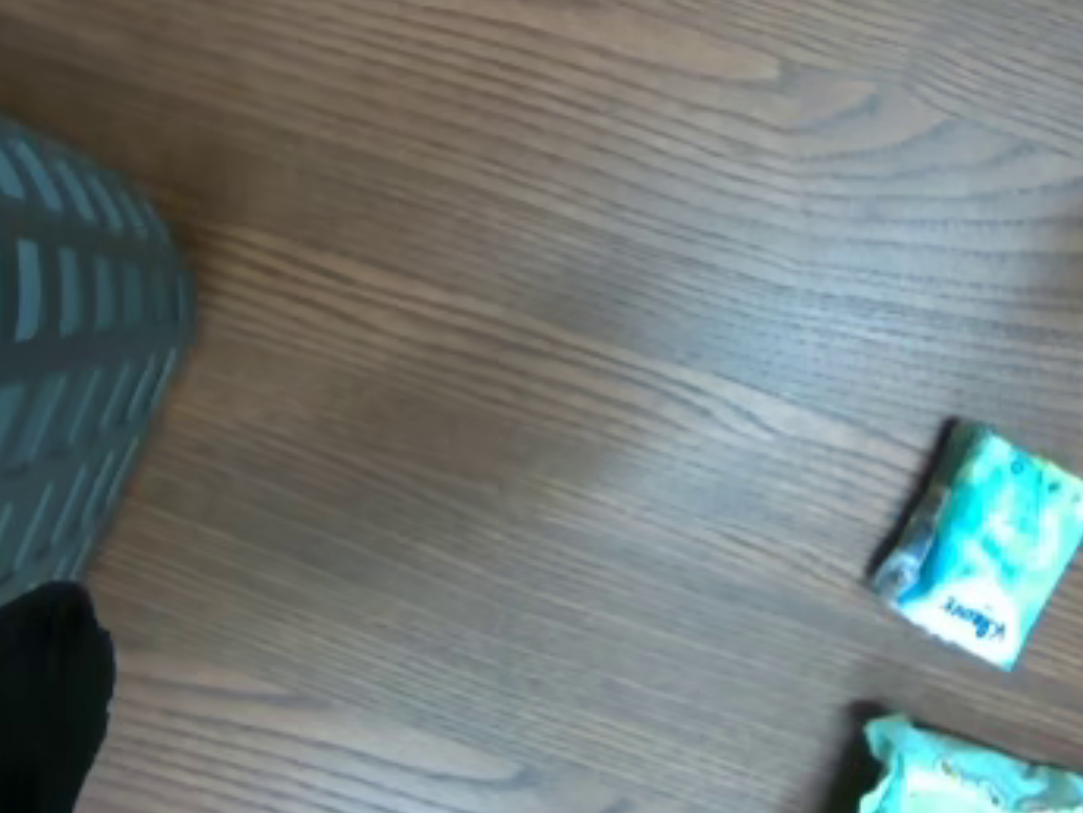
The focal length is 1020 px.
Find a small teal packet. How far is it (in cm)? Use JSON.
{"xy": [993, 532], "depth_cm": 35.4}
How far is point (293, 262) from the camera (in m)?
0.383
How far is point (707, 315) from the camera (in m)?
0.386
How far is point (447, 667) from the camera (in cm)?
38.2
